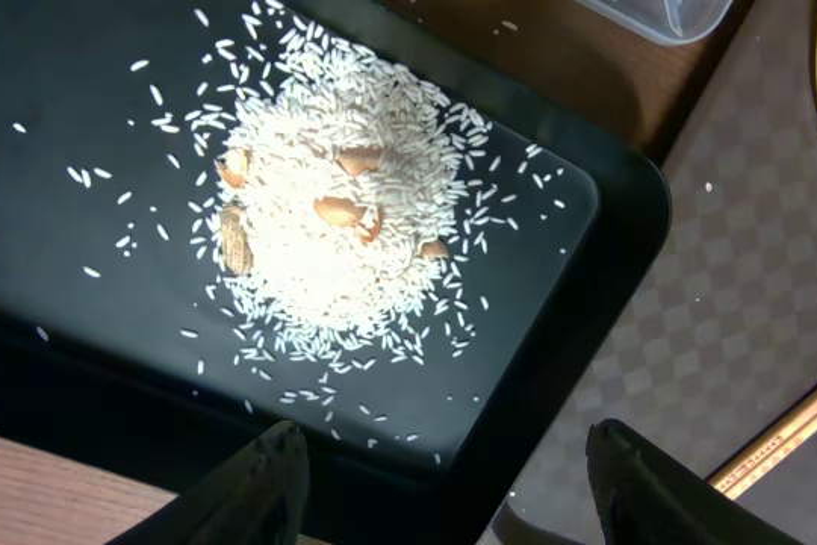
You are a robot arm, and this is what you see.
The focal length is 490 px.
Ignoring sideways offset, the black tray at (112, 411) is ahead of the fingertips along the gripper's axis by 0.079 metres.
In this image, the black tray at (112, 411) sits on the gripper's left.
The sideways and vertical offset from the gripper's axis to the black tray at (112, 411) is 0.132 metres left and 0.063 metres down.
